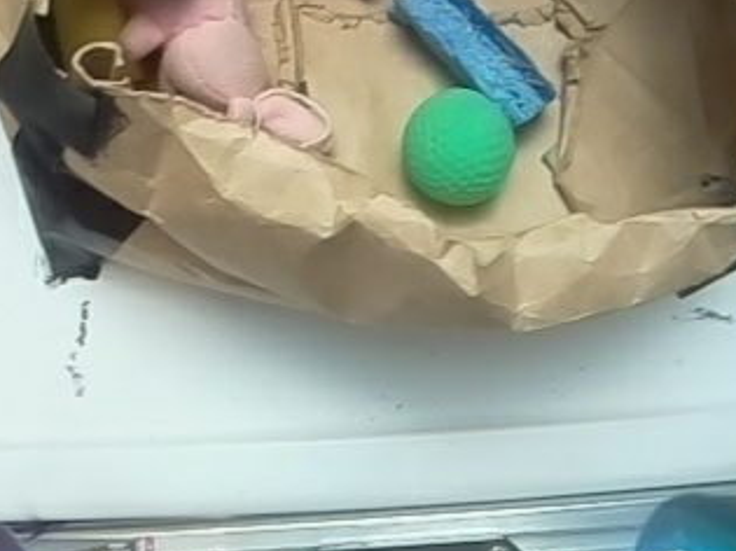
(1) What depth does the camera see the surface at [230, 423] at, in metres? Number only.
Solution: 0.286
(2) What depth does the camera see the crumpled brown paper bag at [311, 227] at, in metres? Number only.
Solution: 0.196
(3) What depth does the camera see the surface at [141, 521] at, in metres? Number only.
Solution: 0.284
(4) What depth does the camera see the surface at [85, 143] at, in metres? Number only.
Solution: 0.204
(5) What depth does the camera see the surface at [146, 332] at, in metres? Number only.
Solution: 0.289
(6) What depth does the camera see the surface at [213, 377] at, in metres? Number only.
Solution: 0.288
